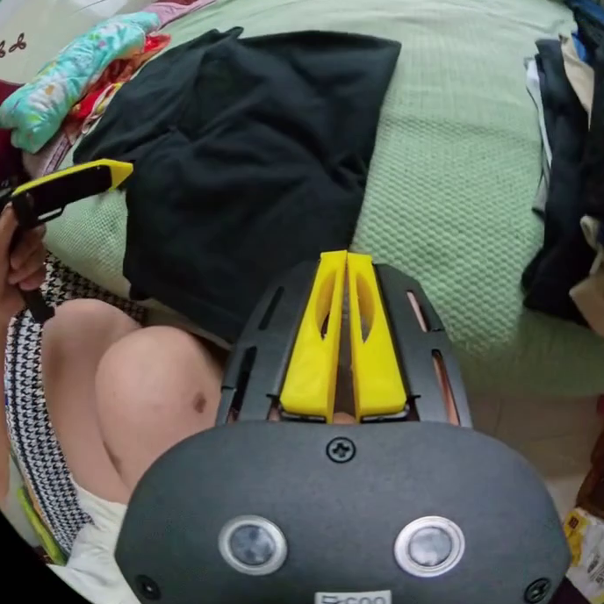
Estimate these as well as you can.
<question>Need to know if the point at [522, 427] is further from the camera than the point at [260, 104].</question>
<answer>yes</answer>
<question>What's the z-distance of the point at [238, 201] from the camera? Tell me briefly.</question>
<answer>It's roughly 7.9 inches from the lens.</answer>
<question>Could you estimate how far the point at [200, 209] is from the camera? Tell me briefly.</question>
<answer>That's 8.4 inches.</answer>
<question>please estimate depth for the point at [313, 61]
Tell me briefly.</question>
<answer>Roughly 7.3 inches.</answer>
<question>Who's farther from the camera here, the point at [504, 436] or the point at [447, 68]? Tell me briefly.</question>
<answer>The point at [504, 436] sits farther back.</answer>
